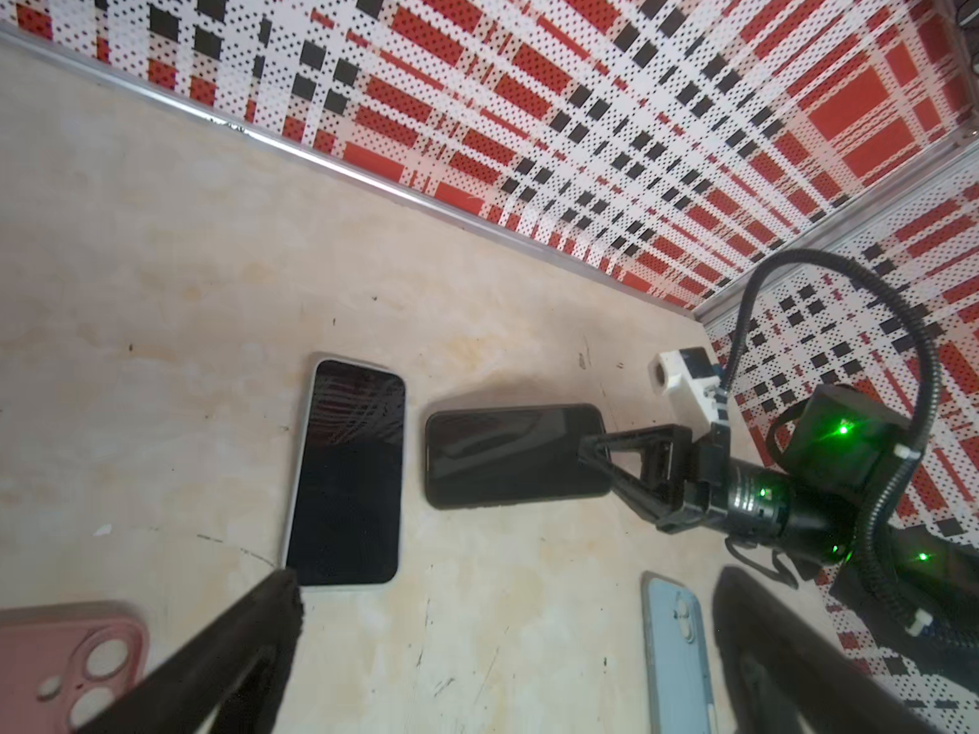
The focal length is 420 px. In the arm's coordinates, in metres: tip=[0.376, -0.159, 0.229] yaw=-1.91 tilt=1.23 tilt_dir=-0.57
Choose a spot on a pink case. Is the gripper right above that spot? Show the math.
Pink case: pixel (14, 665)
Where the gripper would land: (295, 680)
Offset right in the picture ≈ -0.116 m
Offset up in the picture ≈ 0.001 m
Picture right, in the arm's axes = (cos(yaw), sin(yaw)) = (cos(-1.91), sin(-1.91)) = (-0.333, -0.943)
Picture up, in the arm's axes = (-sin(yaw), cos(yaw)) = (0.943, -0.333)
Move = offset right * picture right + offset up * picture up = -0.116 * (-0.333, -0.943) + 0.001 * (0.943, -0.333) = (0.040, 0.109) m
Target = tip + move = (0.376, -0.159) + (0.040, 0.109) = (0.416, -0.050) m
Length of the move = sqrt(0.040^2 + 0.109^2) = 0.116 m
Lined up (within 0.02 m)? 0.116 >= 0.02, so no
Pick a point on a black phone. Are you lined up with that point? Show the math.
Black phone: pixel (511, 454)
Where the gripper would land: (295, 680)
Offset right in the picture ≈ 0.135 m
Offset up in the picture ≈ 0.158 m
Picture right, in the arm's axes = (cos(yaw), sin(yaw)) = (cos(-1.91), sin(-1.91)) = (-0.333, -0.943)
Picture up, in the arm's axes = (-sin(yaw), cos(yaw)) = (0.943, -0.333)
Move = offset right * picture right + offset up * picture up = 0.135 * (-0.333, -0.943) + 0.158 * (0.943, -0.333) = (0.104, -0.180) m
Target = tip + move = (0.376, -0.159) + (0.104, -0.180) = (0.480, -0.339) m
Length of the move = sqrt(0.104^2 + (-0.180)^2) = 0.208 m
Lined up (within 0.02 m)? 0.208 >= 0.02, so no
